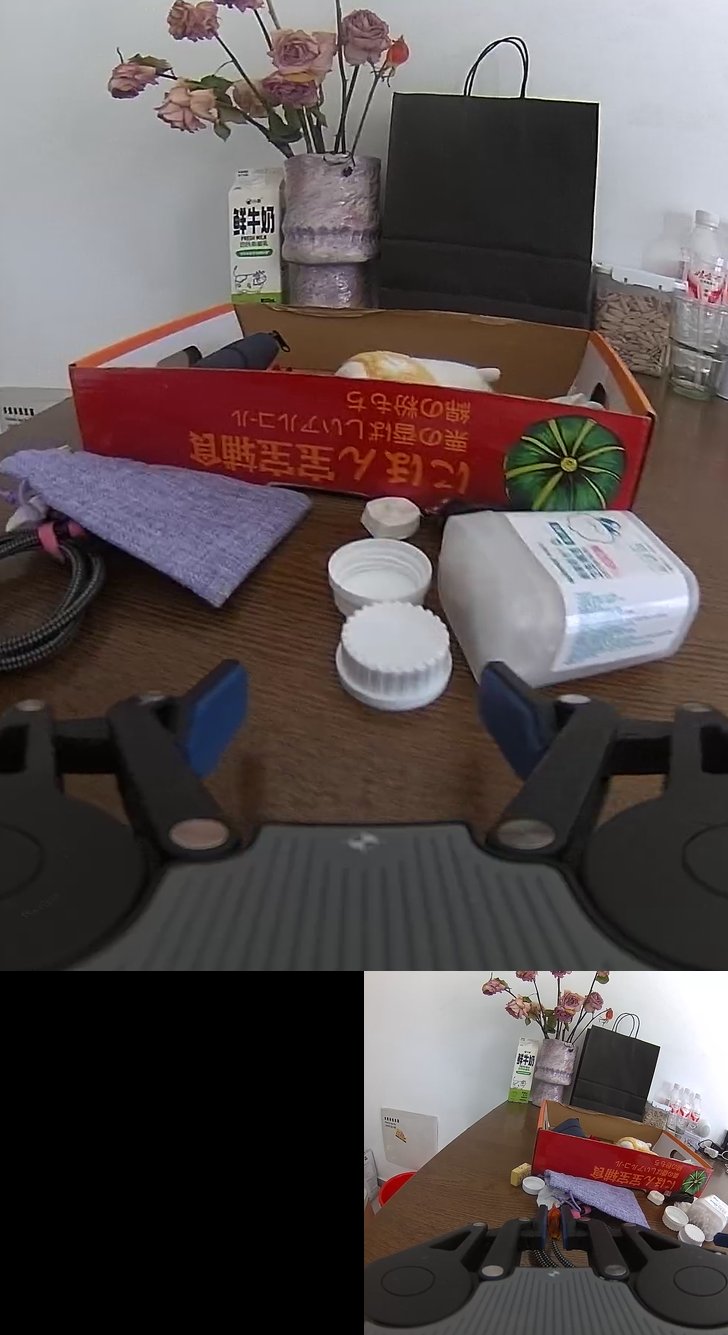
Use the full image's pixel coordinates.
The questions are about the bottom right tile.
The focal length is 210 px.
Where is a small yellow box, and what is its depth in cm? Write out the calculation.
Location: (520, 1174)
Edges: (510, 1183), (529, 1164)
Apparent span = √((529 − 510)² + (1183 − 1164)²) = 27 px
Real span ≈ 3.7 cm
Depth = focal length × real span ÷ apparent span = 210 × 3.7 ÷ 27 = 28.8 cm
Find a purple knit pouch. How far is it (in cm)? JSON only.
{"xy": [598, 1198], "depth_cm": 23.1}
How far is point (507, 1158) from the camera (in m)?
0.336
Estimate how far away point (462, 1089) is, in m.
0.791
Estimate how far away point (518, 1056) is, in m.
0.640
